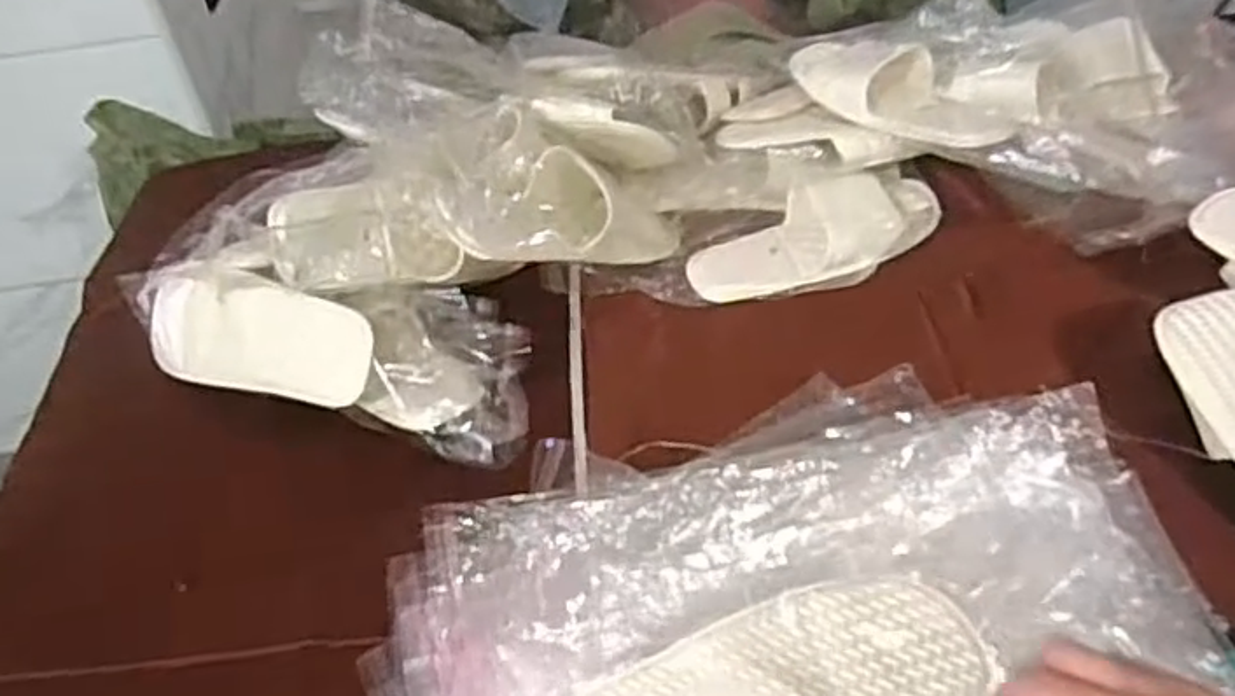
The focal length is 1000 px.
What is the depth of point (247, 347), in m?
0.824
